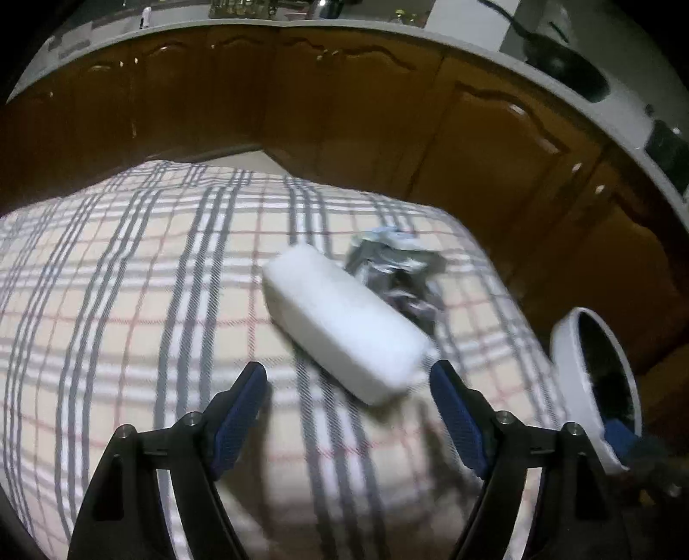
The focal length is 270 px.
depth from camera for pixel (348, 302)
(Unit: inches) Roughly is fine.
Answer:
4 inches.
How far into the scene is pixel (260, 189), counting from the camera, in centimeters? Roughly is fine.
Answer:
22 centimeters.
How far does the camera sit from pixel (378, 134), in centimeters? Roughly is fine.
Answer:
72 centimeters.
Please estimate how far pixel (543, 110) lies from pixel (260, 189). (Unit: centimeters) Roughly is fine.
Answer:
57 centimeters.
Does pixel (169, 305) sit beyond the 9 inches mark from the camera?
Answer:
No.
